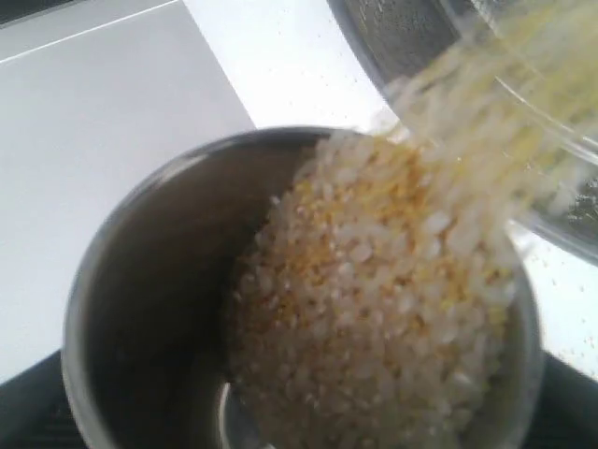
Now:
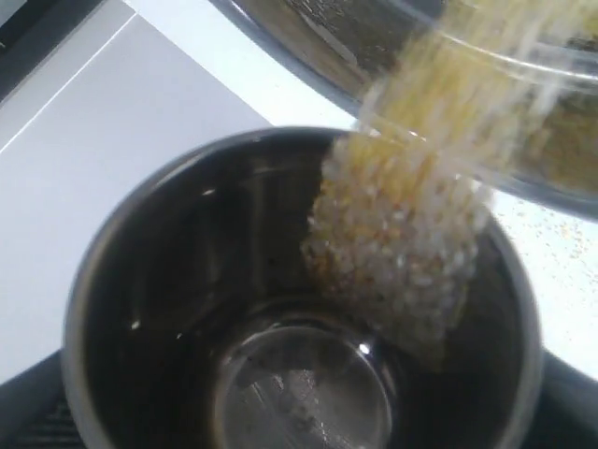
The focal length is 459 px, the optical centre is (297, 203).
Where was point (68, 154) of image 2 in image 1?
[40, 102]
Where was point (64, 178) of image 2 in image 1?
[25, 123]
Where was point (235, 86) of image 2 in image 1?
[246, 94]
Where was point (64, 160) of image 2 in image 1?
[33, 106]
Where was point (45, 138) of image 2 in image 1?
[23, 78]
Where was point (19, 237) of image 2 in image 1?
out of view
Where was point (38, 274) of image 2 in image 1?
out of view
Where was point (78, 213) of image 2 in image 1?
[23, 162]
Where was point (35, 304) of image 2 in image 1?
out of view
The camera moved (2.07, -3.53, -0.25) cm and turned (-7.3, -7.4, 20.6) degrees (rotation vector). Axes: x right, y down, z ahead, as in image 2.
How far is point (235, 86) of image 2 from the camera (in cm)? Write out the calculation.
Same point in image 1: (246, 94)
Lens distortion: small
With the camera's turn undone = (246, 94) rotated by (7.3, 7.4, -20.6) degrees = (257, 48)
Parallax in y = 48 - 86 = -38 px
Pixels from centre = 48 - 203 = -155 px
Depth = (focal length * move down - pixels from centre * move ahead) / parallax = (459 * (-3.53) - (-155) * (-0.25)) / (-38) = (-1620.27 - 38.75) / (-38) = -1659.02 / (-38) = 43.7 cm
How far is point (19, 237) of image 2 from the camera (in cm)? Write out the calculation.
Same point in image 1: out of view, so can't triangulate
Depth ≈ 74.0 cm
